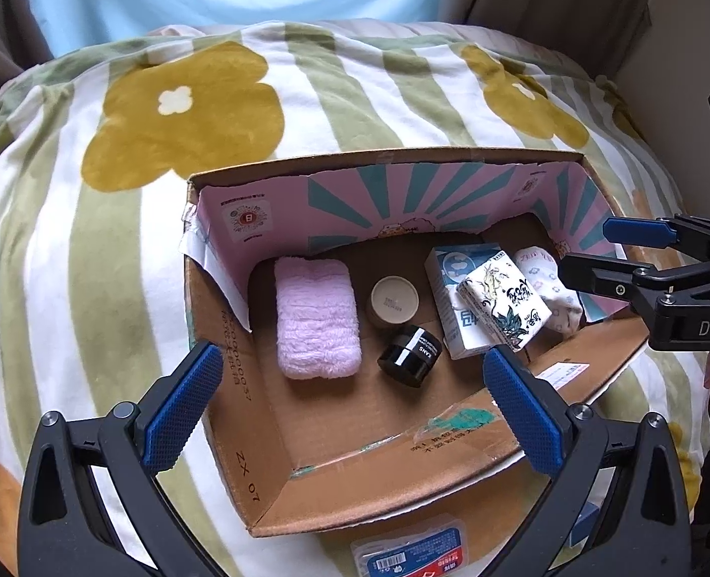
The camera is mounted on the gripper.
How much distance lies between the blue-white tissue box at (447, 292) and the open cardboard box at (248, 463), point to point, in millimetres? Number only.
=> 171
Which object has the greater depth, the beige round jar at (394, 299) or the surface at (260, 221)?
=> beige round jar at (394, 299)
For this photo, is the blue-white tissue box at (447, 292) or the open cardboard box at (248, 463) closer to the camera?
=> open cardboard box
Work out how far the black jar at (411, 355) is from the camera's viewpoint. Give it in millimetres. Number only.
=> 198
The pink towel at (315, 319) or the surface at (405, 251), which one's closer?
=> pink towel at (315, 319)
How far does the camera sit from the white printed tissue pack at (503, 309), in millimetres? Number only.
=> 191
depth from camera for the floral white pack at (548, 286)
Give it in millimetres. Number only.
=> 217
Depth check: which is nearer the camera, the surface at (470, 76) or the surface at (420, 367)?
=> surface at (420, 367)
